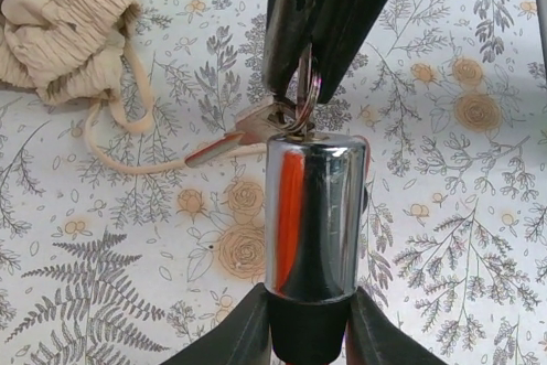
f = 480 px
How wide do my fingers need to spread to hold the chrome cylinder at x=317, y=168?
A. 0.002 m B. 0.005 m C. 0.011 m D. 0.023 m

D

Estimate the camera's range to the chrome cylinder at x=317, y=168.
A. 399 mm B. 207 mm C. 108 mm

C

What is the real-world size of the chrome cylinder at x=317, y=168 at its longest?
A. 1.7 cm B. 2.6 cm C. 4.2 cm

C

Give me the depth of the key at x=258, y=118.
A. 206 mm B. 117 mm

B

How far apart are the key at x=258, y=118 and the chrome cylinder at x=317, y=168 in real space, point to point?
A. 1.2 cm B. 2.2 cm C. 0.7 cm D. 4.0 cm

B

